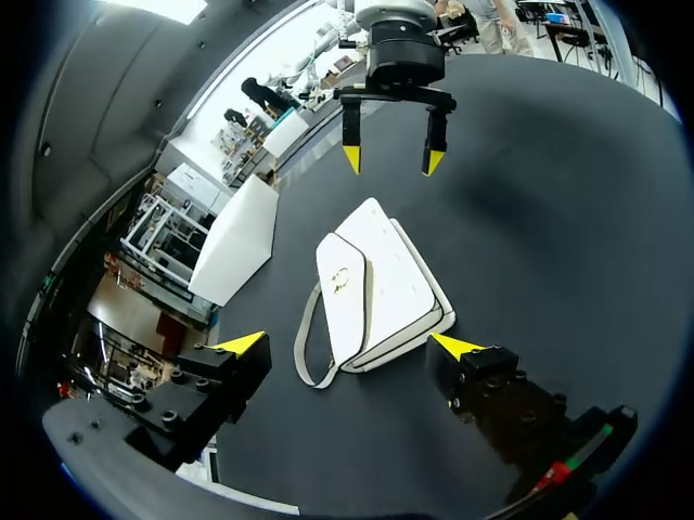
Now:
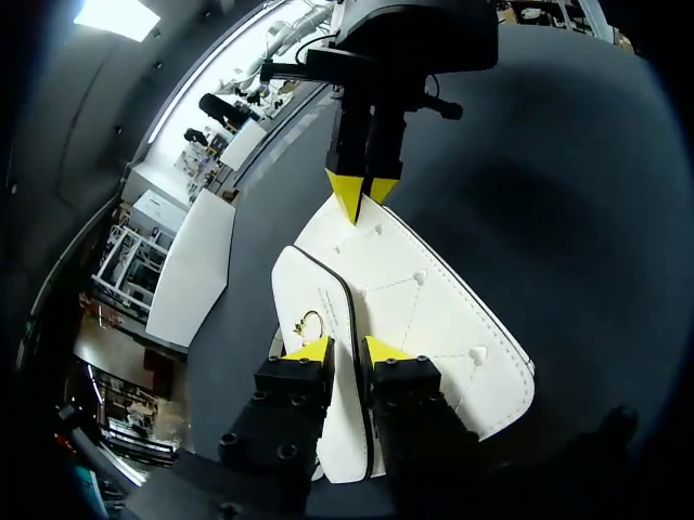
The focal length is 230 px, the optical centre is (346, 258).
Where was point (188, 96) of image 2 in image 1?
[230, 77]
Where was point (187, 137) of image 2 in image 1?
[226, 116]
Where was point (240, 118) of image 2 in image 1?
[280, 104]
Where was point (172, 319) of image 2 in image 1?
[217, 279]
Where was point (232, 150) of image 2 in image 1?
[275, 137]
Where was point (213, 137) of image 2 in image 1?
[252, 119]
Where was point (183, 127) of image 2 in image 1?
[224, 107]
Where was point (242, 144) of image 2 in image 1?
[284, 134]
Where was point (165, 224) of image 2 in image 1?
[197, 198]
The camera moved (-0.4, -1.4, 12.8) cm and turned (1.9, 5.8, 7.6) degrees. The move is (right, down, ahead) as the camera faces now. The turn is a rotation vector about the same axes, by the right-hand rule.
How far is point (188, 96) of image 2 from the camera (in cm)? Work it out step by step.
In image 1: (230, 77)
Lens distortion: too large to triangulate
Depth by eye ≈ 324.9 cm
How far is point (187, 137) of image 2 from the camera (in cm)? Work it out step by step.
In image 1: (226, 116)
Lens distortion: too large to triangulate
Depth by eye ≈ 351.9 cm
